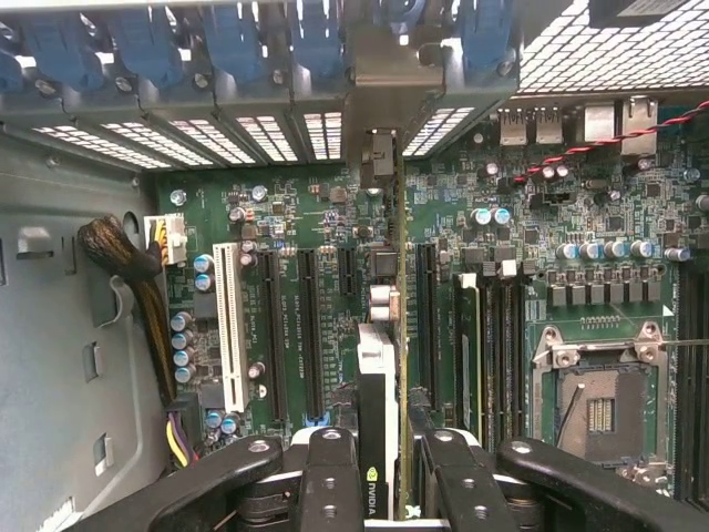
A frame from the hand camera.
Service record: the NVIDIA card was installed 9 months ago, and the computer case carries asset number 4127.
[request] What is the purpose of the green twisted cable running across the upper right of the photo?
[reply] The twisted cable is red and black, not green; its purpose is not evident.
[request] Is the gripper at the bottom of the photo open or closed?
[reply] The gripper appears to be nearly closed, with its black fingers on either side of the upright card.
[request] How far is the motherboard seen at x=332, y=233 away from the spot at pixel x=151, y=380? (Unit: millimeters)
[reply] 120 millimeters.
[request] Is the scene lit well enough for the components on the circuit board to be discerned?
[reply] Yes, it is adequately lit.
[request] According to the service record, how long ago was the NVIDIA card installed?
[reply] The NVIDIA card was installed 9 months ago.
